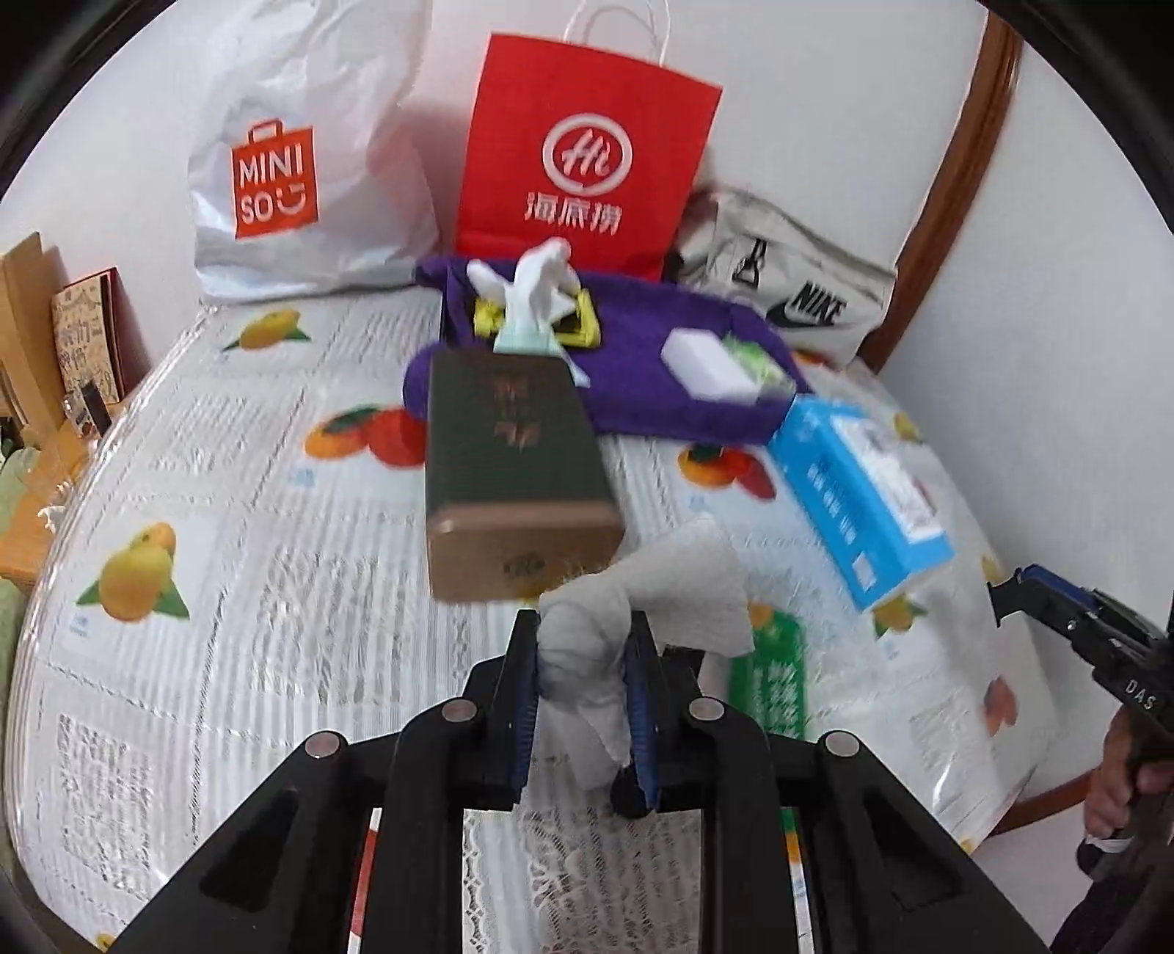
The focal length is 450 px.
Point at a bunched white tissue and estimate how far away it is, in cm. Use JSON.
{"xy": [582, 642], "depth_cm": 11.6}
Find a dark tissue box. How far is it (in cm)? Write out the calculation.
Pixel: (514, 470)
Endpoints: (424, 475), (606, 472)
Apparent size = sqrt((606 - 424)**2 + (475 - 472)**2) = 182 px
Real size ~ 7.7 cm
Distance from the camera = focal length * real size / apparent size = 450 * 7.7 / 182 = 19.0 cm
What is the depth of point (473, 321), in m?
0.334
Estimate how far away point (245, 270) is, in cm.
28.8
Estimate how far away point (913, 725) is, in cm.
21.2
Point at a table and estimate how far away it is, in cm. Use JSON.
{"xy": [221, 624], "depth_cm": 15.9}
